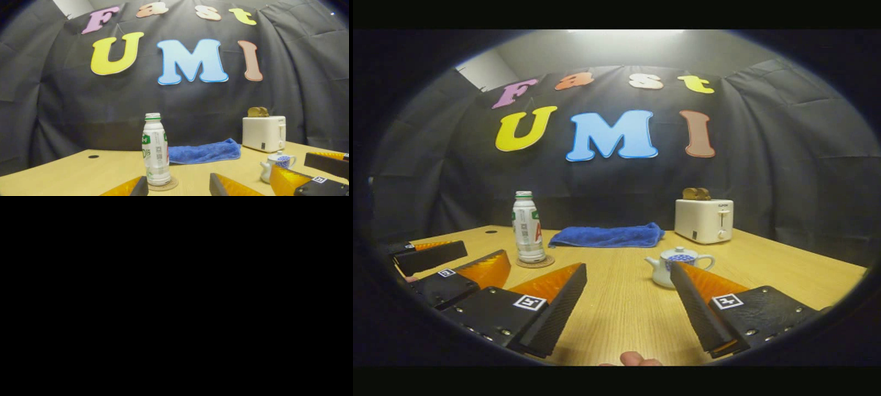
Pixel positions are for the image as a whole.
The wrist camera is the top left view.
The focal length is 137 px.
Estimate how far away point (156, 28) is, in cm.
72.6
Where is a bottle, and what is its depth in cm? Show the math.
Pixel: (155, 149)
Edges: (142, 151), (167, 148)
Size in pixels = √((167 - 142)² + (151 - 148)²) = 25 px
True size ≈ 6.4 cm
Depth = focal length × true size / size in pixels = 137 × 6.4 / 25 = 35.1 cm
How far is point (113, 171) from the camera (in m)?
0.429
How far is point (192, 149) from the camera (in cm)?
55.8
